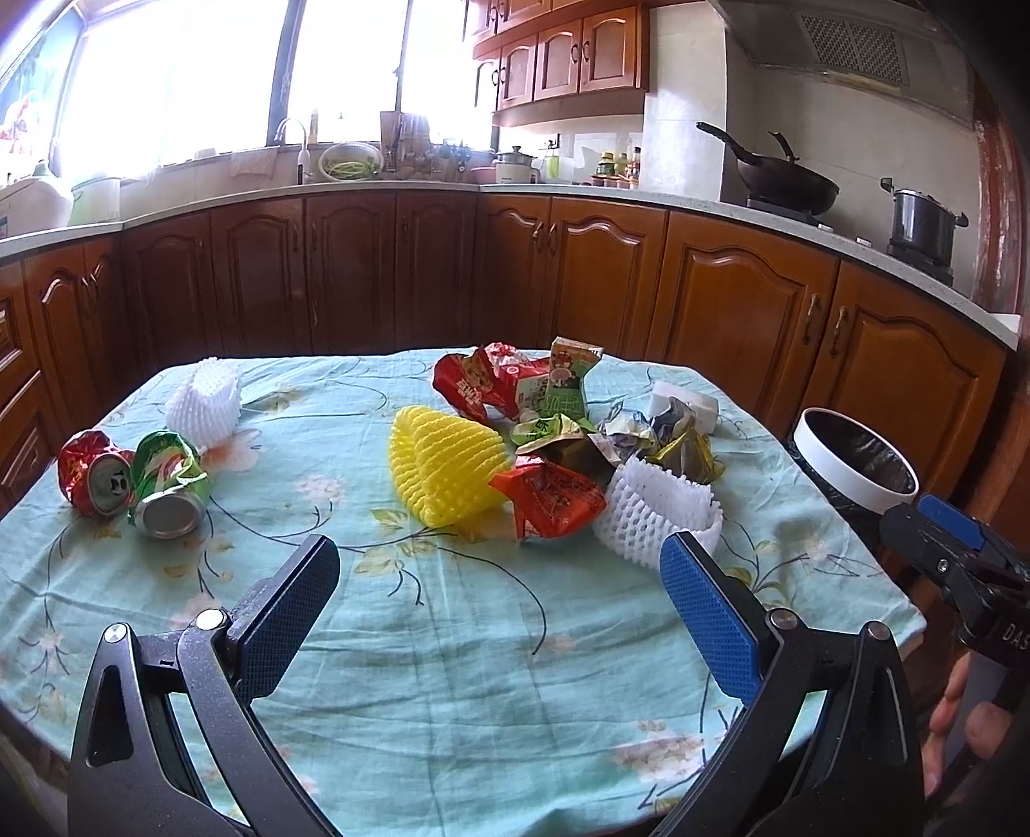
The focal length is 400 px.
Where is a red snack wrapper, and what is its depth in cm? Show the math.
Position in the image: (549, 500)
Endpoints: (530, 457), (570, 533)
Size in the image = √((570 - 530)² + (533 - 457)²) = 86 px
Actual size ≈ 5.6 cm
Depth = focal length · actual size / size in the image = 400 · 5.6 / 86 = 26.0 cm
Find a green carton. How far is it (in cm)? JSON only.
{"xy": [562, 387], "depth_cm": 37.4}
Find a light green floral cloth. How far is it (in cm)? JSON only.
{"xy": [449, 644], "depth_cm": 18.4}
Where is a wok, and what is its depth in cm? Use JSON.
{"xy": [781, 181], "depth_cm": 69.2}
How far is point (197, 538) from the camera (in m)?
0.217
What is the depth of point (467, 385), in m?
0.361
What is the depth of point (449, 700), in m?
0.157
